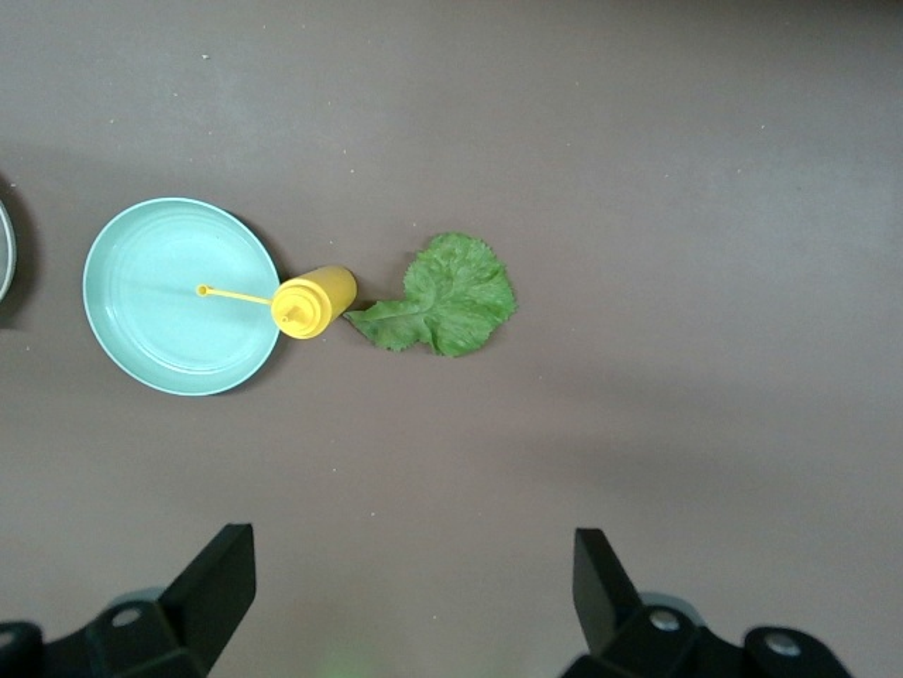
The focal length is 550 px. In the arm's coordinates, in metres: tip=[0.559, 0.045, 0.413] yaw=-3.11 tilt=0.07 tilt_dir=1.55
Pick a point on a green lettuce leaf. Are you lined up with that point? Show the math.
Green lettuce leaf: at (459, 295)
Spot straight below the gripper: (441, 329)
Error right in the image ≈ 0.019 m
Error up in the image ≈ 0.033 m
Image right, in the arm's axes = (cos(yaw), sin(yaw)) = (cos(-3.11), sin(-3.11)) = (-1.000, -0.032)
Image up, in the arm's axes = (-sin(yaw), cos(yaw)) = (0.032, -1.000)
Move = error right * image right + error up * image up = 0.019 * (-1.000, -0.032) + 0.033 * (0.032, -1.000) = (-0.018, -0.034) m
Target = tip + move = (0.559, 0.045) + (-0.018, -0.034) = (0.541, 0.011) m
Length of the move = sqrt((-0.018)^2 + (-0.034)^2) = 0.038 m
Lined up (within 0.02 m)? 0.038 >= 0.02, so no
